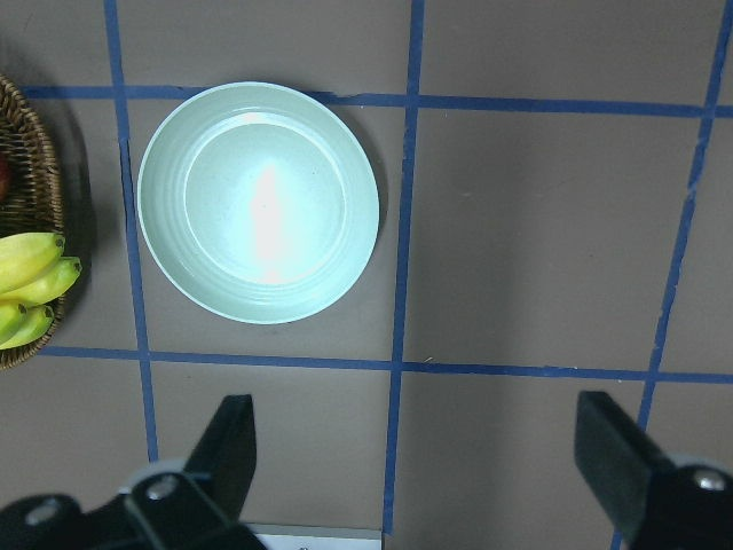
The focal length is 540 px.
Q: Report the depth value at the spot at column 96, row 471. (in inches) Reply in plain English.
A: The range from the camera to the spot at column 96, row 471 is 21.4 in.
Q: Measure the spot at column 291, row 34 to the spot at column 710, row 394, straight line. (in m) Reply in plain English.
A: The distance from the spot at column 291, row 34 to the spot at column 710, row 394 is 0.493 m.
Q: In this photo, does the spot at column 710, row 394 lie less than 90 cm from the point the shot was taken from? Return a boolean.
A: True
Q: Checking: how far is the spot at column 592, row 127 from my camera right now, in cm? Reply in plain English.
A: From where the picture was taken, the spot at column 592, row 127 is about 43.3 cm away.
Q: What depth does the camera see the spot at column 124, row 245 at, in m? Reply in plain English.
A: The camera is separated from the spot at column 124, row 245 by 0.471 m.
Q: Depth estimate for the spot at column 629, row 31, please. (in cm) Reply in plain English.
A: From where the picture was taken, the spot at column 629, row 31 is about 41.1 cm away.
